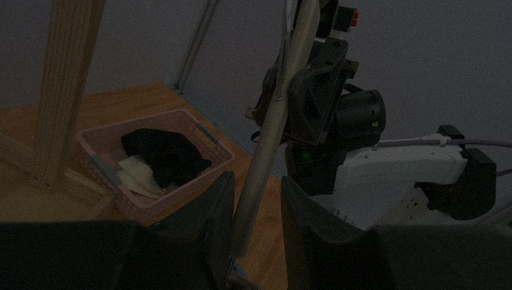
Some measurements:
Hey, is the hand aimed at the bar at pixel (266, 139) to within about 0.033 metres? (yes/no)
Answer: yes
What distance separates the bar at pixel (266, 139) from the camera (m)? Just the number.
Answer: 0.152
